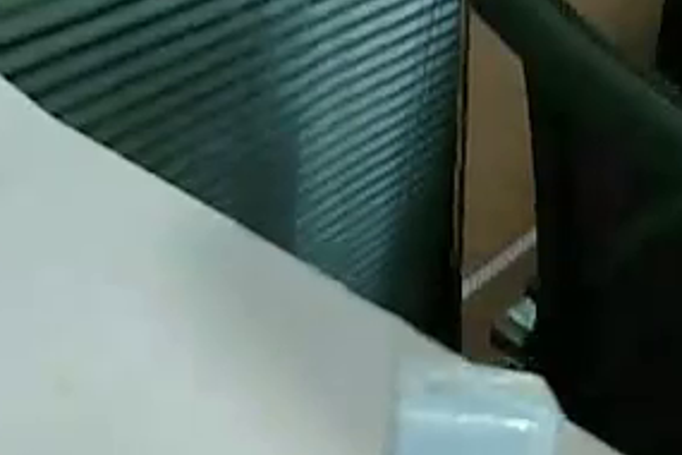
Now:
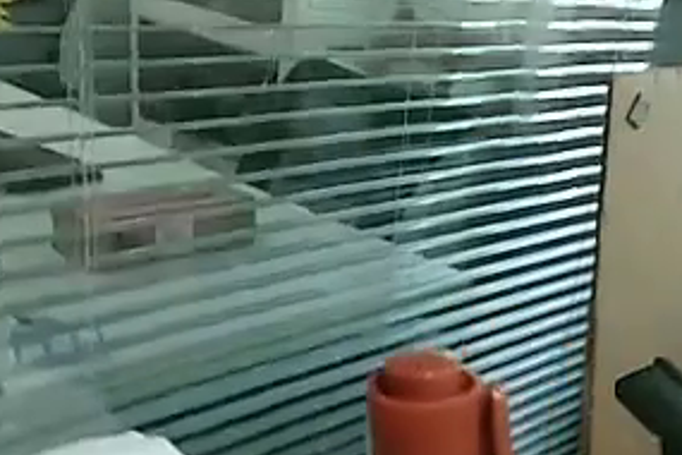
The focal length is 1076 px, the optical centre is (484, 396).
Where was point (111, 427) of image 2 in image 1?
out of view
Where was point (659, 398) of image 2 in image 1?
[520, 11]
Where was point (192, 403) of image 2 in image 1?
[23, 29]
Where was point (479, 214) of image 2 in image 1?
out of view
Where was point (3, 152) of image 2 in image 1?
out of view
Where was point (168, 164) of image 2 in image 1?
out of view
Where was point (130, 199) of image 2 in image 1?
out of view
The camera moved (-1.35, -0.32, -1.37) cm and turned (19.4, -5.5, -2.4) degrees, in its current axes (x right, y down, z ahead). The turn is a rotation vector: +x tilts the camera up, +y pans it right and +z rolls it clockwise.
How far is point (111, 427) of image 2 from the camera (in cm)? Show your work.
In image 1: out of view, so can't triangulate
Estimated depth ≈ 89.8 cm
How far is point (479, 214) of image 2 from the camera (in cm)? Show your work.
In image 1: out of view, so can't triangulate
Estimated depth ≈ 115.9 cm
